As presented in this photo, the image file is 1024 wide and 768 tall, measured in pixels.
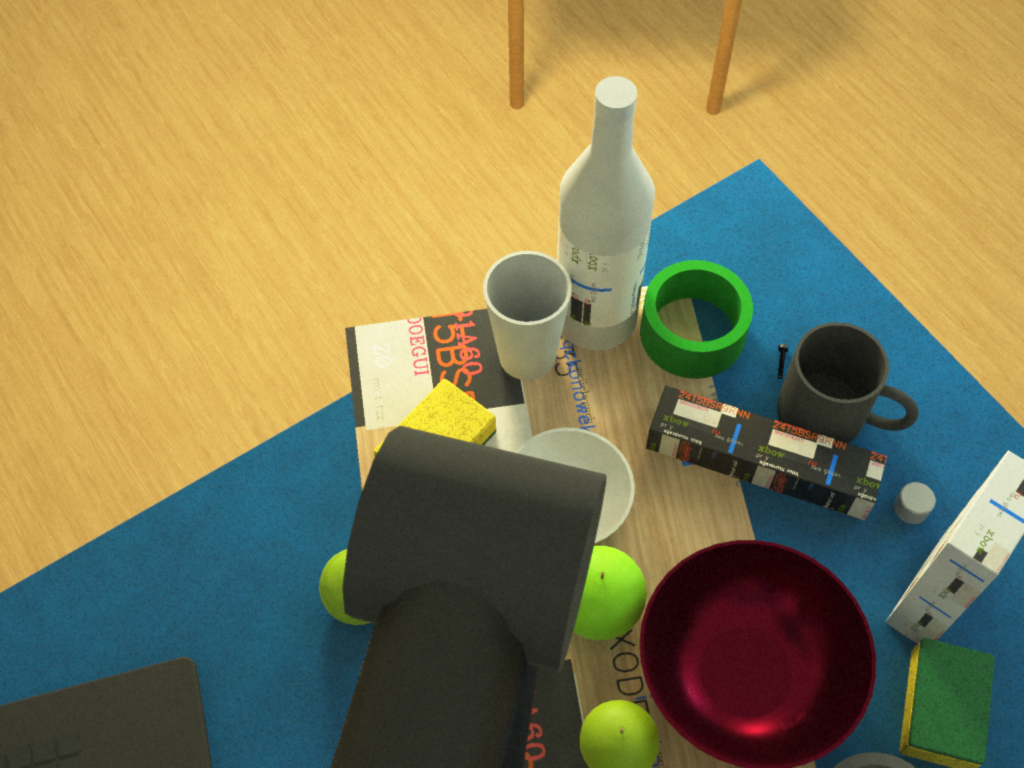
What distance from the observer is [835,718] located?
3.109 feet

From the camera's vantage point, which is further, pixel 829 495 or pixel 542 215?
pixel 542 215

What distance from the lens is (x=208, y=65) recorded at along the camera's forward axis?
2496 millimetres

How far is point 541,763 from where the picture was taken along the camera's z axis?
968 mm

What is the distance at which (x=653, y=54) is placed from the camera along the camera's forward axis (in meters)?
2.497

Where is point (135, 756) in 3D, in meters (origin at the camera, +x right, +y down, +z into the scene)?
(-0.289, 0.286, 0.962)

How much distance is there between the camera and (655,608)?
0.974 meters

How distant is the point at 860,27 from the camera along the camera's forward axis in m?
2.525

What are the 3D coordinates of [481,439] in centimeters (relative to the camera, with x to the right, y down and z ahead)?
(-2.6, 4.8, 108.4)

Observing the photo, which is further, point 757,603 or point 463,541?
point 757,603

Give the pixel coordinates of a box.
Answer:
(965,555)

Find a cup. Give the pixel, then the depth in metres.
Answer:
(527,299), 1.112 metres

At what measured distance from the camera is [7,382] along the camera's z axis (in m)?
2.151

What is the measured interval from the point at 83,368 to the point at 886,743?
1603 mm

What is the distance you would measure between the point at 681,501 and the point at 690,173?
138.5 cm

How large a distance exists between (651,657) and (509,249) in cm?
138.9

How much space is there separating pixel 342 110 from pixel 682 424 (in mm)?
1557

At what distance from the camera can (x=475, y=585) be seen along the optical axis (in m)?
0.510

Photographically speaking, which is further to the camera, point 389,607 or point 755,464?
point 755,464
